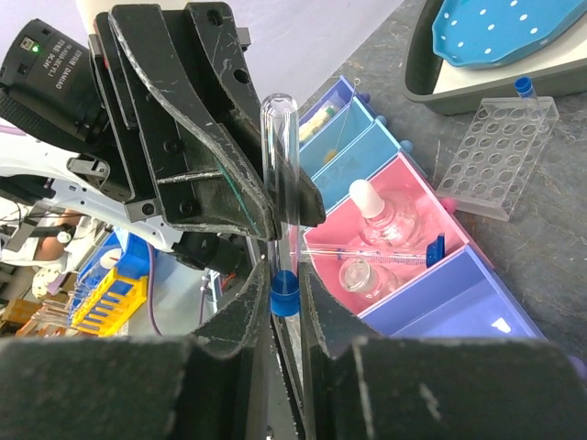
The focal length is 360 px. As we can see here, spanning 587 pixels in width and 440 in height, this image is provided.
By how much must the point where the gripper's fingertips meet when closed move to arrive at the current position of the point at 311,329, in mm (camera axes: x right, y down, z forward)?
(6, 4, -67)

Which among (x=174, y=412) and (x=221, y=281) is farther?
(x=221, y=281)

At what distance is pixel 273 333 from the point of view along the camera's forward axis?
0.560 meters

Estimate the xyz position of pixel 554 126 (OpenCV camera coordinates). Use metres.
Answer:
(0.287, -0.104, 0.387)

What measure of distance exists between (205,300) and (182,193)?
59.0 centimetres

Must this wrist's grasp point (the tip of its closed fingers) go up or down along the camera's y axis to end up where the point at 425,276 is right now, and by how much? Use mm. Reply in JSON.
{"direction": "down", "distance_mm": 33}

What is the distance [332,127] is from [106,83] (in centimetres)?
43.1

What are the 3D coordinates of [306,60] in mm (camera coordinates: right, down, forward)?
(33, -353, 784)

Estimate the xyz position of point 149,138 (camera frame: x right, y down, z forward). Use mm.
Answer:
(-65, -38, 164)

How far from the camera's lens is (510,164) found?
37.5 cm

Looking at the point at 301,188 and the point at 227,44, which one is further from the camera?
the point at 227,44

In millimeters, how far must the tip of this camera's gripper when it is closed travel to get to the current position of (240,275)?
531

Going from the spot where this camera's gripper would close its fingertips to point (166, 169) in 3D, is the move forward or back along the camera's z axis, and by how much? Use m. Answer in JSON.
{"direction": "forward", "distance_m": 0.020}

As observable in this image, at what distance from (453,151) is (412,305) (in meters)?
0.218

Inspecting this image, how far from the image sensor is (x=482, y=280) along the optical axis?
372 mm

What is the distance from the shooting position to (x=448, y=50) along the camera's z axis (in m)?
0.481

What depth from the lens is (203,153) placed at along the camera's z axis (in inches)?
6.12

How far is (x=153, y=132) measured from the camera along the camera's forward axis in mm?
164

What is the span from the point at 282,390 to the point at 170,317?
399mm

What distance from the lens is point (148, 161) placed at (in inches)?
6.70

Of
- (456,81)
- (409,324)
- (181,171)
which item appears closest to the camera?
(181,171)

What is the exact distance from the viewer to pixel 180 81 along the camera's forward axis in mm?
146

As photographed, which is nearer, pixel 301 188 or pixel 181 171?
pixel 301 188

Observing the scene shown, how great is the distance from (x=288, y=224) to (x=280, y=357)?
450 mm

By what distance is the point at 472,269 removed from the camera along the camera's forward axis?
13.90 inches

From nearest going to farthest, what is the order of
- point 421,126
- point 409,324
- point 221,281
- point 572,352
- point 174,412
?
point 174,412 < point 572,352 < point 409,324 < point 421,126 < point 221,281

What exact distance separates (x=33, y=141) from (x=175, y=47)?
0.264 m
